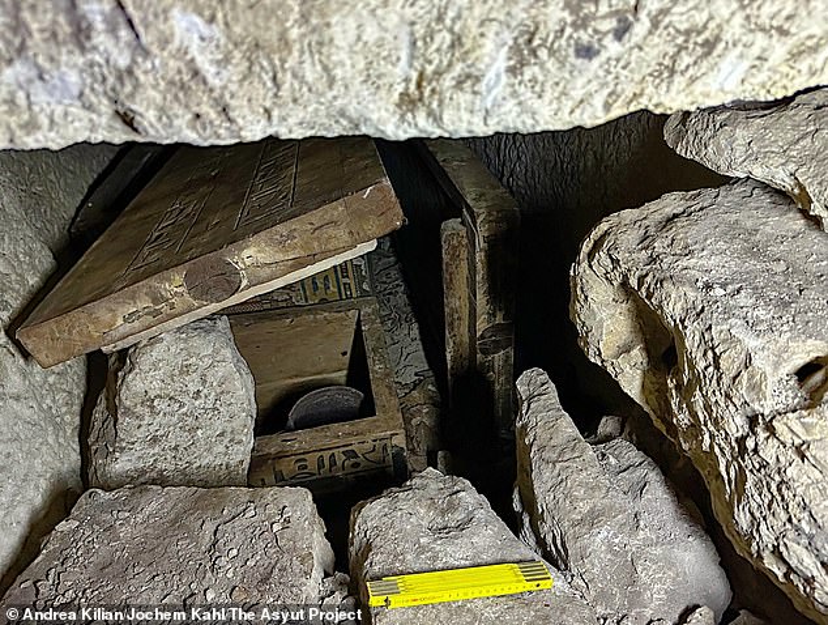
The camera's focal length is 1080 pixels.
> How distant is the yellow measuring scale at x=459, y=585 from the limestone rock at x=176, y=412? Tell me briefly.
My estimate is 0.62 metres.
> Please verify whether the lens is less than 3.2 metres from the yellow measuring scale.
yes
> Range to the wooden plank at x=216, y=239? Tell me briefly.
Its depth is about 1.61 metres.
> Estimate how far from the lens the point at x=673, y=85 is. Tell me briefly.
It's roughly 1.08 metres from the lens.
> From where this photo was taken, how far away is the point at x=285, y=509? Tell me briefly.
The depth is 1.42 metres.
> The limestone rock at x=176, y=412 and the point at x=89, y=47: which of them is farther from the lens? Tell me briefly.
The limestone rock at x=176, y=412, by depth.
> Could you estimate how far the point at x=303, y=382 is from the camera? Tell me briefly.
2.46 metres or so.
